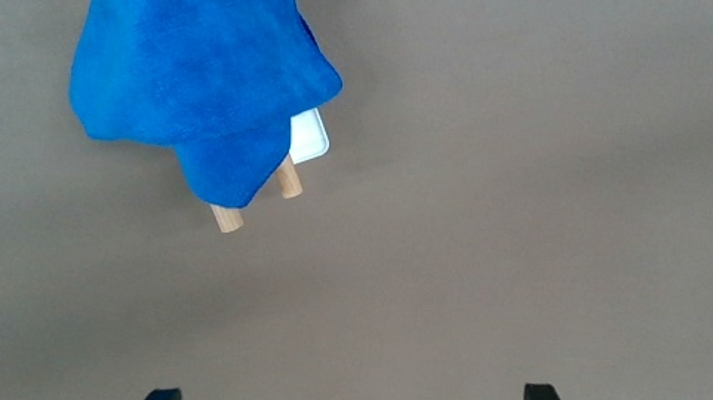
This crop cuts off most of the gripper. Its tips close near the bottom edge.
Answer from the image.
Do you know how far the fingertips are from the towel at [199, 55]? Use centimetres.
About 23.7cm.
